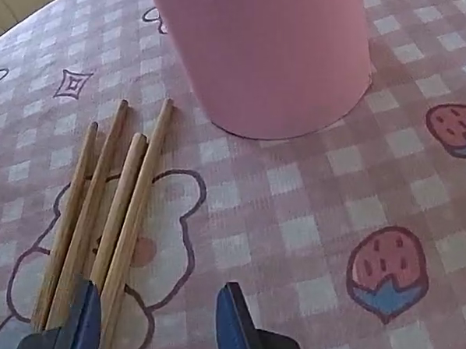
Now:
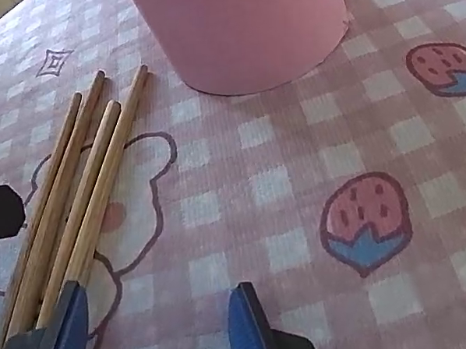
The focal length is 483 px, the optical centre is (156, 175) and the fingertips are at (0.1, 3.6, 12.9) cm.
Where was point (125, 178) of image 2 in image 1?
[154, 213]
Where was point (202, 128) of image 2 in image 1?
[231, 169]
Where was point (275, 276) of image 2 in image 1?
[305, 318]
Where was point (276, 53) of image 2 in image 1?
[305, 102]
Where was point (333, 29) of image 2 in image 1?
[360, 82]
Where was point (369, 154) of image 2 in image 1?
[391, 208]
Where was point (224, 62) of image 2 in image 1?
[256, 107]
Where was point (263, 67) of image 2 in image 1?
[293, 115]
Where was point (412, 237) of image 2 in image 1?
[428, 289]
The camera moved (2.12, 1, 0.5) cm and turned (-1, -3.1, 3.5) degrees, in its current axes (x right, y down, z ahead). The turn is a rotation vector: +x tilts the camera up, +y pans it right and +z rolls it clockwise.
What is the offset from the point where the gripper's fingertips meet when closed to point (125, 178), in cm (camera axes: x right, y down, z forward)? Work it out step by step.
Same point in image 1: (154, 213)
Lens distortion: small
Without the rotation = (154, 213) rotated by (1, 3.1, -3.5) degrees = (182, 204)
Shift in x = 182 - 125 = 57 px
Pixels from centre = 182 - 156 = 26 px
Depth = (focal length * move right - pixels from centre * move ahead) / shift = (483 * 2.12 - 26 * 0.5) / 57 = (1023.96 - 13) / 57 = 1010.96 / 57 = 17.7 cm
Right of the camera = (x - centre x) * depth / focal length = (125 - 156) * 17.7 / 483 = -1.1 cm
Down from the camera = (y - centre y) * depth / focal length = (178 - 175) * 17.7 / 483 = 0.1 cm
From the fingertips = (right, down, depth) - fingertips = (-1.1, 0.1, 17.7) - (0.1, 3.6, 12.9) = (-1.2, -3.5, 4.8) cm
Is that point where the fingertips would close? no
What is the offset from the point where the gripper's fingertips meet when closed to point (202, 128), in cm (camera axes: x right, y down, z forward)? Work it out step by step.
Same point in image 1: (231, 169)
Lens distortion: small
Without the rotation = (231, 169) rotated by (1, 3.1, -3.5) degrees = (257, 155)
Shift in x = 257 - 202 = 55 px
Pixels from centre = 257 - 156 = 101 px
Depth = (focal length * move right - pixels from centre * move ahead) / shift = (483 * 2.12 - 101 * 0.5) / 55 = (1023.96 - 50.5) / 55 = 973.46 / 55 = 17.7 cm
Right of the camera = (x - centre x) * depth / focal length = (202 - 156) * 17.7 / 483 = 1.7 cm
Down from the camera = (y - centre y) * depth / focal length = (128 - 175) * 17.7 / 483 = -1.7 cm
From the fingertips = (right, down, depth) - fingertips = (1.7, -1.7, 17.7) - (0.1, 3.6, 12.9) = (1.6, -5.3, 4.8) cm
Is that point where the fingertips would close? no
